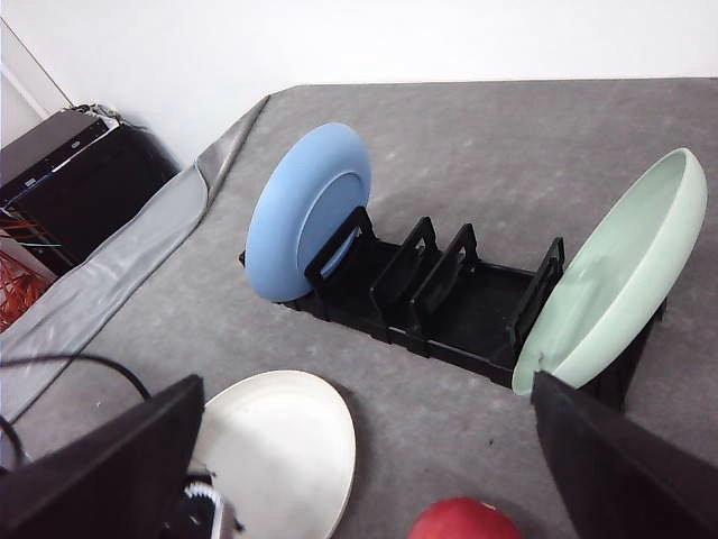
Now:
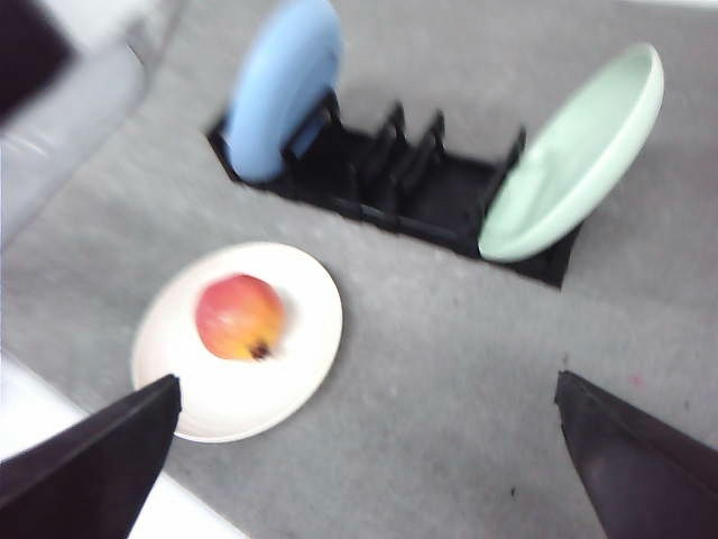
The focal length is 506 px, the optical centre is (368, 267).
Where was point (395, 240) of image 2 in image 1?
[426, 364]
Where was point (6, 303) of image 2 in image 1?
[55, 428]
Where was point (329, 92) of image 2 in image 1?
[356, 209]
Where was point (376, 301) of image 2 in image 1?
[400, 438]
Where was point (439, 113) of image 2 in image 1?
[468, 228]
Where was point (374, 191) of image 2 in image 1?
[403, 308]
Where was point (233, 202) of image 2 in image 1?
[269, 321]
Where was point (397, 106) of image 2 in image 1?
[426, 222]
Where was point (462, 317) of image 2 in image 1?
[498, 463]
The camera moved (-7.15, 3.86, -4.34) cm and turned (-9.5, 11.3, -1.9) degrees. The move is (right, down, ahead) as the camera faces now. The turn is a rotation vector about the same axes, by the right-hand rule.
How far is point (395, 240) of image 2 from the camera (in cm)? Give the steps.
Same point in image 1: (426, 364)
Lens distortion: small
Without the rotation = (426, 364) rotated by (9.5, -11.3, 1.9) degrees = (324, 279)
Disparity in x = 324 - 395 = -71 px
Pixels from centre = 324 - 368 = -44 px
Depth = (focal length × move right - pixels from centre × move ahead) / disparity = (506 × (-7.15) - (-44) × (-4.34)) / (-71) = (-3617.9 - 190.96) / (-71) = -3808.86 / (-71) = 53.6 cm
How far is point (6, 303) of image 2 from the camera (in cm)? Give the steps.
Same point in image 1: (55, 428)
Lens distortion: small
Without the rotation = (55, 428) rotated by (9.5, -11.3, 1.9) degrees = (-92, 344)
Disparity in x = -92 - 6 = -98 px
Pixels from centre = -92 - 368 = -460 px
Depth = (focal length × move right - pixels from centre × move ahead) / disparity = (506 × (-7.15) - (-460) × (-4.34)) / (-98) = (-3617.9 - 1996.4) / (-98) = -5614.3 / (-98) = 57.3 cm
